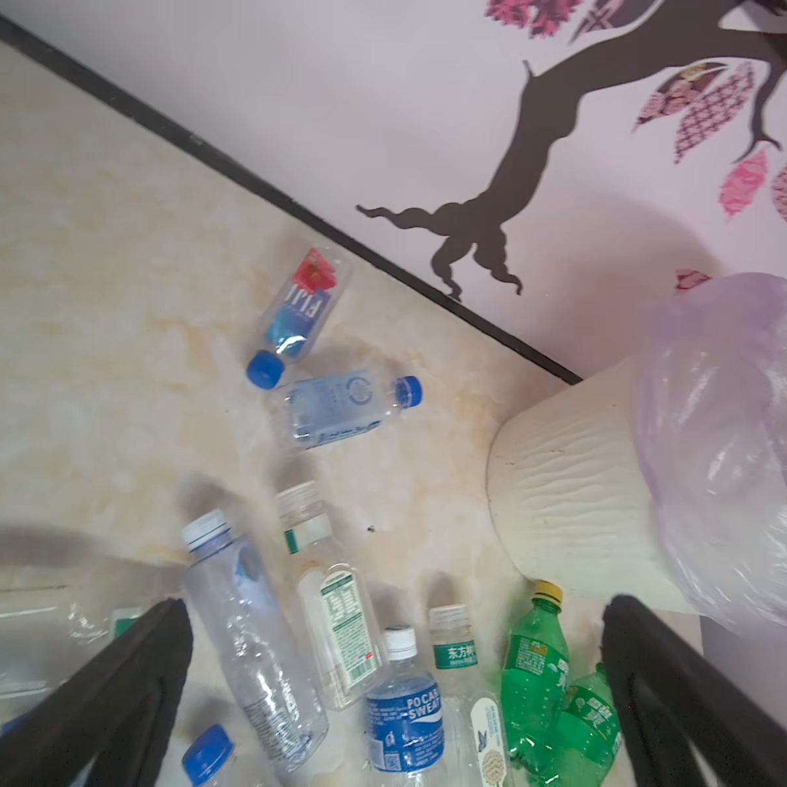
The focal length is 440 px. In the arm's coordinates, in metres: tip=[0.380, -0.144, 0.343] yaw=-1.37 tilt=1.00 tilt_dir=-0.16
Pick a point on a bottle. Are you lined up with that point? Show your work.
Bottle: pixel (230, 594)
Where the gripper would land if lowered vertically: (189, 608)
Offset right in the image ≈ 0.020 m
Offset up in the image ≈ 0.009 m
Image right, in the arm's axes = (cos(yaw), sin(yaw)) = (cos(-1.37), sin(-1.37)) = (0.199, -0.980)
Image up, in the arm's axes = (-sin(yaw), cos(yaw)) = (0.980, 0.199)
Move = offset right × image right + offset up × image up = 0.020 × (0.199, -0.980) + 0.009 × (0.980, 0.199) = (0.013, -0.018) m
New position = tip + move = (0.380, -0.144) + (0.013, -0.018) = (0.393, -0.162) m
Length of the move = √(0.013² + (-0.018)²) = 0.022 m
Lined up (within 0.02 m)? 0.022 ≥ 0.02, so no
